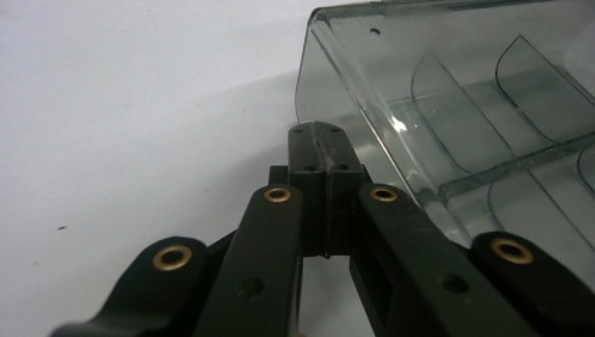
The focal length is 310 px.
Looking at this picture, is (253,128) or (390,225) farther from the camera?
(253,128)

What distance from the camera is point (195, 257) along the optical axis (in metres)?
0.061

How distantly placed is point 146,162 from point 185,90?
0.039 meters

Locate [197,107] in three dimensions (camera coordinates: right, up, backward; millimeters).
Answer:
(-43, 26, -131)

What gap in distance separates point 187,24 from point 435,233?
0.154 metres

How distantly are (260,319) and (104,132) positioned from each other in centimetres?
10.7

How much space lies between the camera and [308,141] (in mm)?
99

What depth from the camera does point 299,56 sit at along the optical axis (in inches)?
6.20

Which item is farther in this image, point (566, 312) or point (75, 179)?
point (75, 179)

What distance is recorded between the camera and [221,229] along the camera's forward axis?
107mm

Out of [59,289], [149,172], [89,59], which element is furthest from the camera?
[89,59]

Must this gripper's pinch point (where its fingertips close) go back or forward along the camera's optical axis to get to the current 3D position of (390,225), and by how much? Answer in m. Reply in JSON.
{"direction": "back", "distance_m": 0.042}

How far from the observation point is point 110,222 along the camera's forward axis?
0.102m

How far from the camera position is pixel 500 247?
0.063 metres

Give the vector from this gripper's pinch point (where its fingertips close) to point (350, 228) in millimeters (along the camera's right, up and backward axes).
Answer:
(10, -21, 24)

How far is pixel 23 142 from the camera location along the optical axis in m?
0.111

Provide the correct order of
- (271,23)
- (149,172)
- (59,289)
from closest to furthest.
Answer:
(59,289), (149,172), (271,23)

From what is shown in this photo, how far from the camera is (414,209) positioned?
72 millimetres

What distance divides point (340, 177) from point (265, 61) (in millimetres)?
94

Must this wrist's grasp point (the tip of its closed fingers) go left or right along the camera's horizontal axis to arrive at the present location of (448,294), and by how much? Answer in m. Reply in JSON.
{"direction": "right", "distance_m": 0.020}

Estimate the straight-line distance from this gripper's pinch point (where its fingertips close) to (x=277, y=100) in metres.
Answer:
0.044

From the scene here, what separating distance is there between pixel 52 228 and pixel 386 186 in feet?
0.347

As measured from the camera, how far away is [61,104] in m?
0.121

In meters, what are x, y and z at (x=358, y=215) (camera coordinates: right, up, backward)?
(0.015, -0.012, -0.077)

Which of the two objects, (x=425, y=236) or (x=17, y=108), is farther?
(x=17, y=108)

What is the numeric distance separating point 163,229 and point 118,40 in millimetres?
99

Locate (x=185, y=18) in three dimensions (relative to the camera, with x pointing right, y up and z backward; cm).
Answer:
(-5.9, 7.8, -15.9)
